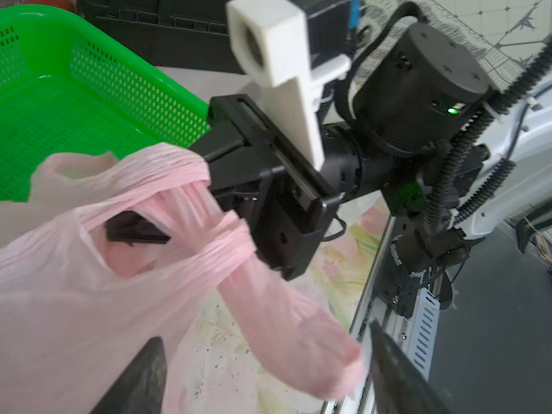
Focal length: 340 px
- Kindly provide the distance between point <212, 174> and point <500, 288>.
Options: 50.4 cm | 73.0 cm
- 73.0 cm
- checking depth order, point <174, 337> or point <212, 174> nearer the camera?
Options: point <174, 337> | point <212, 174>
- point <174, 337>
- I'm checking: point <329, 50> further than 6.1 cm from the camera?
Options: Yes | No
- Yes
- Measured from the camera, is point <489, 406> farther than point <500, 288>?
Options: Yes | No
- No
